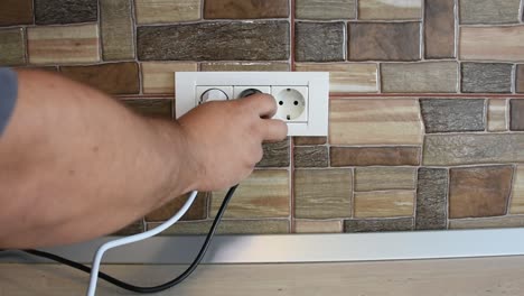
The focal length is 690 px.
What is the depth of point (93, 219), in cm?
57.9
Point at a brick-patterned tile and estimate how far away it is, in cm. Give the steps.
Location: (479, 191)
Opposite edges: (449, 201), (511, 181)
Size in pixels = √((511 − 449)² + (201 − 181)²) = 65 px
Real size ≈ 8.0 cm
Depth = focal length × real size ÷ size in pixels = 690 × 8.0 ÷ 65 = 84.9 cm
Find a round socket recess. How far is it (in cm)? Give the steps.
Location: (290, 104)
Opposite edges: (289, 89), (290, 119)
Size in pixels = √((290 − 289)² + (119 − 89)²) = 30 px
Real size ≈ 3.6 cm
Depth = focal length × real size ÷ size in pixels = 690 × 3.6 ÷ 30 = 82.8 cm
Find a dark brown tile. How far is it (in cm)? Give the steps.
Location: (215, 42)
Opposite edges: (138, 43), (288, 39)
Size in pixels = √((288 − 138)² + (43 − 39)²) = 150 px
Real size ≈ 18.0 cm
Depth = focal length × real size ÷ size in pixels = 690 × 18.0 ÷ 150 = 82.8 cm
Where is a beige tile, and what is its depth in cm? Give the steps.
Location: (227, 228)
Opposite edges: (147, 229), (288, 227)
Size in pixels = √((288 − 147)² + (229 − 227)²) = 141 px
Real size ≈ 17.4 cm
Depth = focal length × real size ÷ size in pixels = 690 × 17.4 ÷ 141 = 85.1 cm
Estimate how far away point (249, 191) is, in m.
0.849
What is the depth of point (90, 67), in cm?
83.9
